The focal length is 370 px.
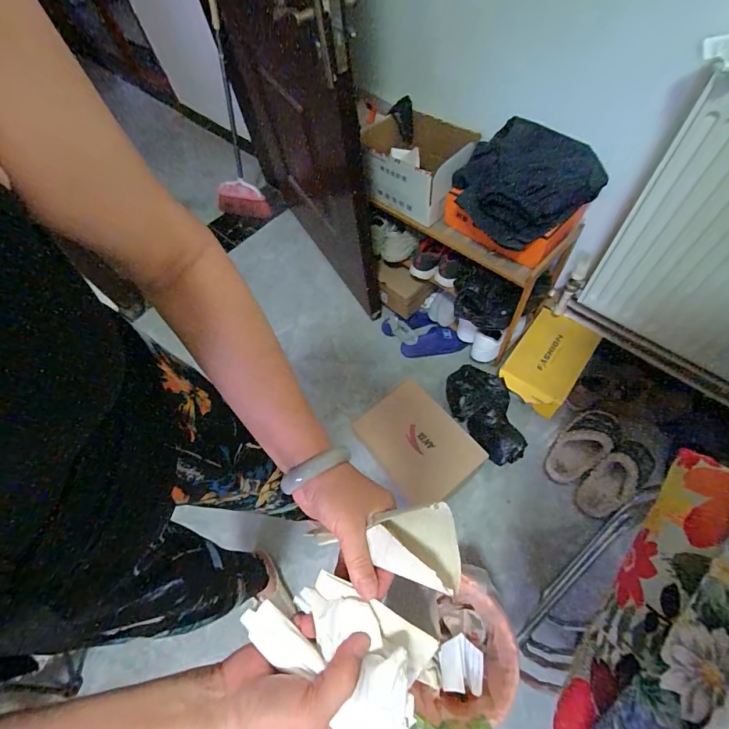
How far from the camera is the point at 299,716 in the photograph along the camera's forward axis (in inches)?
9.73

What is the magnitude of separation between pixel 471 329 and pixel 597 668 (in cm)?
95.8

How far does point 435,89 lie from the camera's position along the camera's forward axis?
1204 millimetres

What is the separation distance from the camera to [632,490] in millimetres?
1033

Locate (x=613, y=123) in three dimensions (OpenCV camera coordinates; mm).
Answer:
(735, -711, 1091)

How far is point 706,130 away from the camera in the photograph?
65.0 cm

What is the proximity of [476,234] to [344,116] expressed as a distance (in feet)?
1.608

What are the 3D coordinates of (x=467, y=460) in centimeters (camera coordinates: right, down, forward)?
(29.3, 27.5, 105.5)

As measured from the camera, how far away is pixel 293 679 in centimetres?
26.7

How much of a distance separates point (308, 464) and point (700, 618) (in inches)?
16.58

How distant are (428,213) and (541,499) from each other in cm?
91.2

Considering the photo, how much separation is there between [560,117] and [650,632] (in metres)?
1.283

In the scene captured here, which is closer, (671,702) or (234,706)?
(234,706)

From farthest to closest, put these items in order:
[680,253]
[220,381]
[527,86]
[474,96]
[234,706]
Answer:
[474,96] > [527,86] > [680,253] > [220,381] > [234,706]

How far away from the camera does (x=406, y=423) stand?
115.9 centimetres

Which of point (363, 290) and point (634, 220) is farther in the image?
point (363, 290)

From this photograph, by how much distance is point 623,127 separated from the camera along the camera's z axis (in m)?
1.076

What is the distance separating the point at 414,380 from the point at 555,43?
968mm

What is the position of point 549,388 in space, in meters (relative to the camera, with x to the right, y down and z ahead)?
(0.575, 0.073, 1.146)

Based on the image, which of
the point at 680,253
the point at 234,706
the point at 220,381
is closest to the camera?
the point at 234,706

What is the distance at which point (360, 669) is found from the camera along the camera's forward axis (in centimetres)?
27.5

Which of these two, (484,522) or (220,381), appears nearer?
(220,381)

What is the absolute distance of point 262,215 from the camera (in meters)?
1.847
